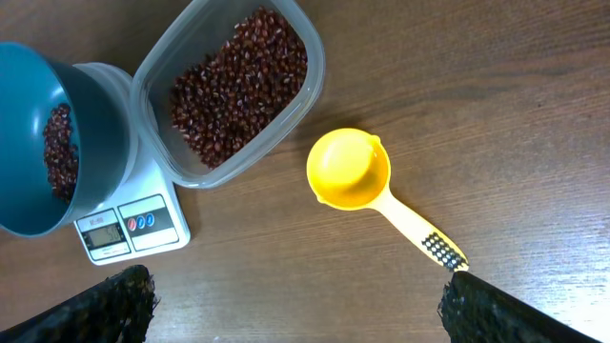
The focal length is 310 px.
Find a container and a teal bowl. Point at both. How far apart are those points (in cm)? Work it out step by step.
Container: pixel (200, 30), depth ≈ 24.0 cm
Teal bowl: pixel (43, 82), depth ≈ 31.0 cm
Gap in the image plane ≈ 18.4 cm
Depth gap = 31.0 - 24.0 = 7.0 cm
Straight-line distance = √(gap in the image plane² + depth gap²) = √(18.4² + 7.0²) = 19.7 cm
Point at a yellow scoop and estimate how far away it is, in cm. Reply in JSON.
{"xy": [348, 160], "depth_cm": 25.3}
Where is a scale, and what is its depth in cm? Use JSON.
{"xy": [134, 228], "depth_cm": 34.2}
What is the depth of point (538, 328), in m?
0.061
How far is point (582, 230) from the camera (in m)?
0.220
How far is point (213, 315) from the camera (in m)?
0.339
